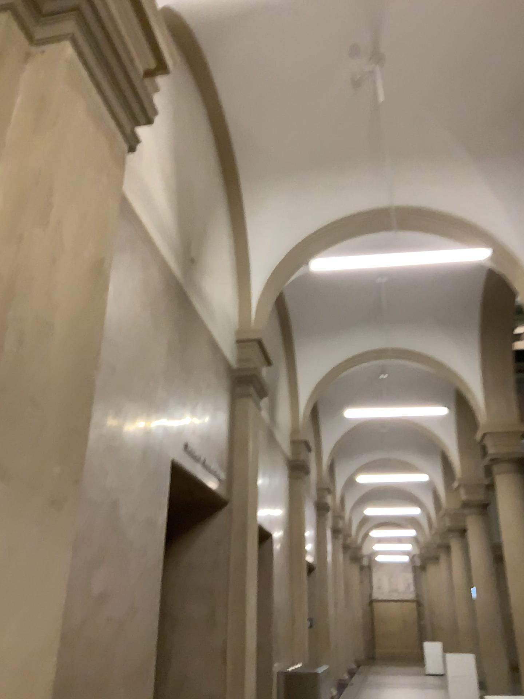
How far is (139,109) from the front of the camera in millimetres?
3156

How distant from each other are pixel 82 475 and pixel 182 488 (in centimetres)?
197

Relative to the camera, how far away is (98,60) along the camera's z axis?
2795 mm

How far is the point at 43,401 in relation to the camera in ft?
7.04

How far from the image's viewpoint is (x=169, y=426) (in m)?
4.41

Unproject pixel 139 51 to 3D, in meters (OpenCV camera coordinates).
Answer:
(-0.68, -1.63, 3.24)

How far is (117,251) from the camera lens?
12.5 ft

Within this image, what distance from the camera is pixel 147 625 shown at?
153 inches

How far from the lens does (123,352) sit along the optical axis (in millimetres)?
3717

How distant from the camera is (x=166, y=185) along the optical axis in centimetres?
467

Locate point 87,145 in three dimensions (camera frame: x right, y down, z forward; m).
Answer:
(-0.79, -0.91, 2.65)

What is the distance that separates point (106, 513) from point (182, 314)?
2.03m

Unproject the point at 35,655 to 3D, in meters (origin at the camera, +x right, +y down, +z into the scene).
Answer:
(-0.77, 1.04, 1.98)

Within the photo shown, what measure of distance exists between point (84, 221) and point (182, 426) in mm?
2400

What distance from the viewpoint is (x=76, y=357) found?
240cm

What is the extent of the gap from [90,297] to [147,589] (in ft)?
7.49
